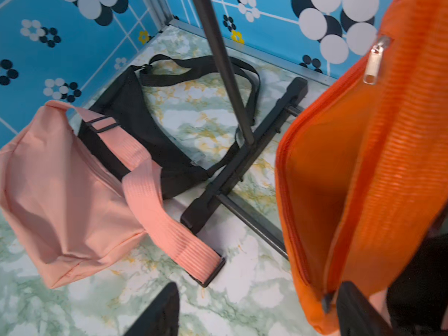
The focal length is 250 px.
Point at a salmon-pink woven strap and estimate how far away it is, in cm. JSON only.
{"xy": [192, 255], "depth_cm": 30.8}
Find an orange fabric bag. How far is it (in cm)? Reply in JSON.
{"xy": [377, 151], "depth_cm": 8.9}
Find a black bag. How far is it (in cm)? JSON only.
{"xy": [121, 102], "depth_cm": 50.6}
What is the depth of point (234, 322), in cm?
30.8
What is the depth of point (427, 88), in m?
0.074
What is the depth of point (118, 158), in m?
0.419
